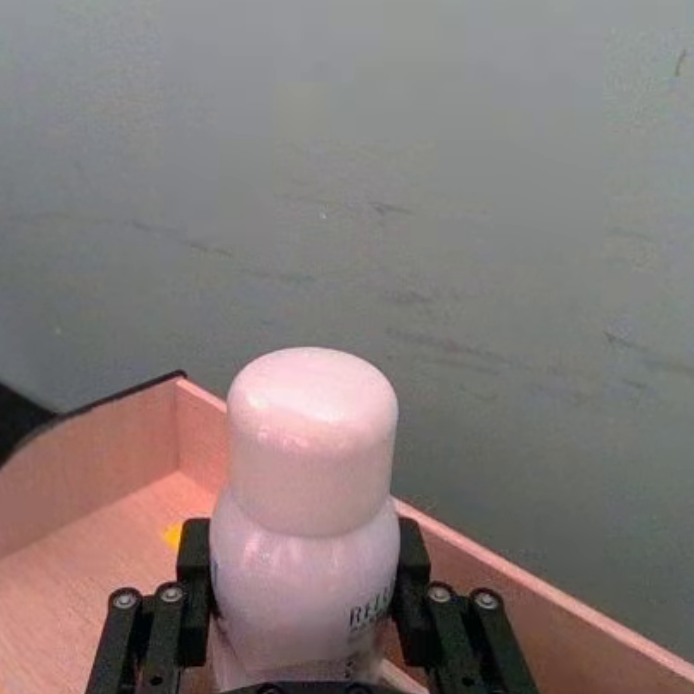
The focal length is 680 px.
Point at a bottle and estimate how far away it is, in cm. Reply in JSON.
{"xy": [304, 523], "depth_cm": 12.8}
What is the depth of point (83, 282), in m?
0.486
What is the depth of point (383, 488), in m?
0.134
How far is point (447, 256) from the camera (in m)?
0.301
